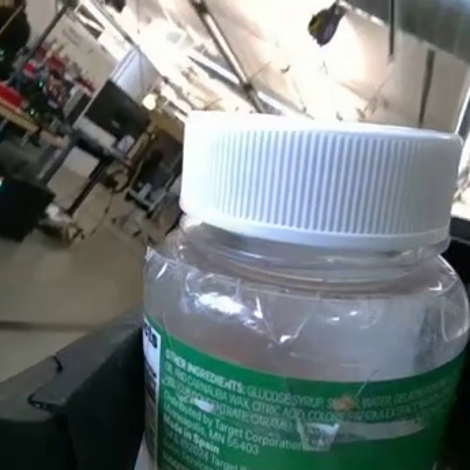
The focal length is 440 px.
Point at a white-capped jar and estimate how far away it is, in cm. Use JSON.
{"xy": [308, 312], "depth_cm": 6.4}
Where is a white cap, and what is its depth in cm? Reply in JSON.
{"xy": [301, 181], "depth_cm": 6.4}
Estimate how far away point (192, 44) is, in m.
5.169
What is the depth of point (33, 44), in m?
3.709
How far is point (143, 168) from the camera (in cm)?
536.5
